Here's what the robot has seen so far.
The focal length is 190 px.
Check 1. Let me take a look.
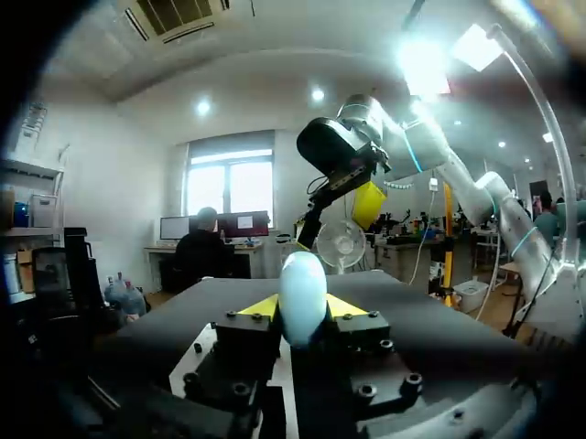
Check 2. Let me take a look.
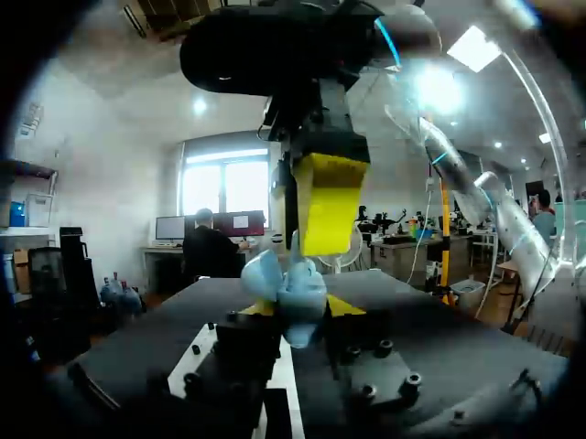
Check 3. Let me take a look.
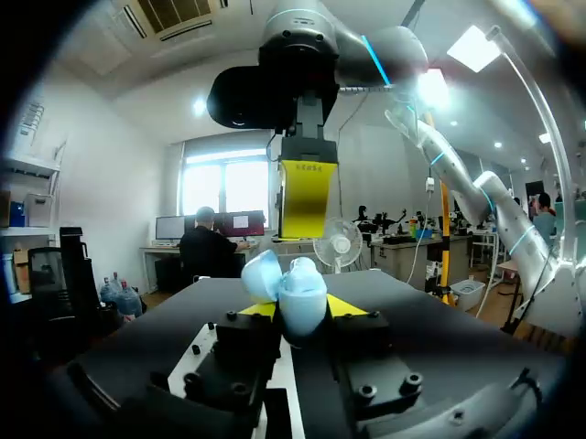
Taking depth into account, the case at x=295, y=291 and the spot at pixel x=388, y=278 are 0.58 m apart.
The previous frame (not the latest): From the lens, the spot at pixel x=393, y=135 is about 2.73 m away.
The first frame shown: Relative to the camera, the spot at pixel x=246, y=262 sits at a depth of 2.08 m.
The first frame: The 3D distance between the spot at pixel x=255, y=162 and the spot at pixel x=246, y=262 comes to 1.62 m.
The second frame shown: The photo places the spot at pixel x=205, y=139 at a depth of 2.74 m.
